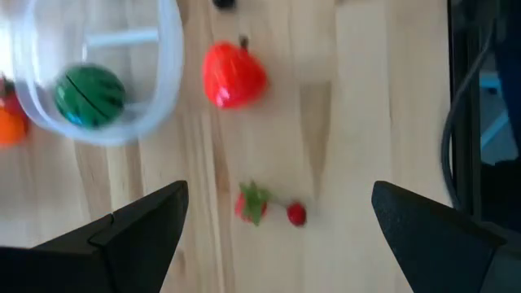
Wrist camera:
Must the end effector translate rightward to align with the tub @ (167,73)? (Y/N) N
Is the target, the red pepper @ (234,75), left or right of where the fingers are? It's left for the red pepper @ (234,75).
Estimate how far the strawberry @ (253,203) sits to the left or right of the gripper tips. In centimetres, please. 2.0 centimetres to the left, approximately.
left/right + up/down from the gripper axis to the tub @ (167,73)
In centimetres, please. Move the gripper 11.2 centimetres to the left and 3.5 centimetres up.
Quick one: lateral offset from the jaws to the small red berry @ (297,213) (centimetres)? Should be 2.3 centimetres to the right.
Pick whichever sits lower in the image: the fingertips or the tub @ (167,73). The fingertips are lower in the image.
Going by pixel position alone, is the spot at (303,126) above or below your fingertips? In the picture, the spot at (303,126) is above the fingertips.
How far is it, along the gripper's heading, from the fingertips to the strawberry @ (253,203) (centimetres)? Roughly 13.3 centimetres.
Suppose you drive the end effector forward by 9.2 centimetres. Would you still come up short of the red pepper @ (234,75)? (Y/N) Y
